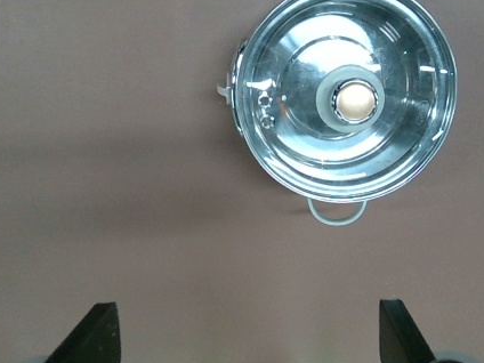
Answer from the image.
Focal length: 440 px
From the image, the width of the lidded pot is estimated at 0.249 m.
